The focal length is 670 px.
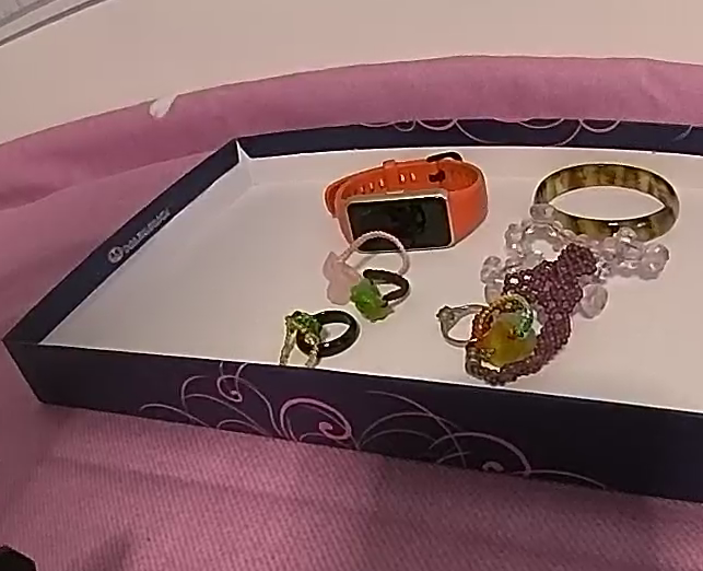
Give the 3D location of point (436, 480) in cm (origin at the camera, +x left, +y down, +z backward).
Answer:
(-2.3, 5.1, -17.1)

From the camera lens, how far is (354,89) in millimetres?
404

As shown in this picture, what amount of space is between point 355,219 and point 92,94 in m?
0.356

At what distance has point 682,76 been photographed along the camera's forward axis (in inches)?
12.52

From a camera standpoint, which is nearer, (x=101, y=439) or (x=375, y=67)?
(x=101, y=439)

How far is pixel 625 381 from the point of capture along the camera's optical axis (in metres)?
0.186

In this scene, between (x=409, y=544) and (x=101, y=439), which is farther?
(x=101, y=439)

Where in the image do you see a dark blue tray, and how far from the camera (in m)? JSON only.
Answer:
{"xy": [495, 450], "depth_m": 0.162}

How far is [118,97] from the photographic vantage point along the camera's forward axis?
510 millimetres

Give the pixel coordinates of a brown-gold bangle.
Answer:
(607, 200)

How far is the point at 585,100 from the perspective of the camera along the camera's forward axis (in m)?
0.342

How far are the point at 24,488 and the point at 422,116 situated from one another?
11.41 inches

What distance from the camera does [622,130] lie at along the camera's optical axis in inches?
11.07

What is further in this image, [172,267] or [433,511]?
[172,267]

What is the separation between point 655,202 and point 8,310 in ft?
1.066

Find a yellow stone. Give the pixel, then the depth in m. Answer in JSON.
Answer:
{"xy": [501, 340], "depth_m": 0.198}

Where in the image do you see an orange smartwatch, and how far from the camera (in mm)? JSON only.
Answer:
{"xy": [408, 209], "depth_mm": 264}

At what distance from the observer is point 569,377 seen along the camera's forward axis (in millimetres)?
192

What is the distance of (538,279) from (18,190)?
1.669 ft

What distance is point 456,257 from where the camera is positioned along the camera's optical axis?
0.261 metres

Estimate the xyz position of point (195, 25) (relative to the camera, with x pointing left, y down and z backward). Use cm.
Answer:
(11.0, -18.9, -44.6)
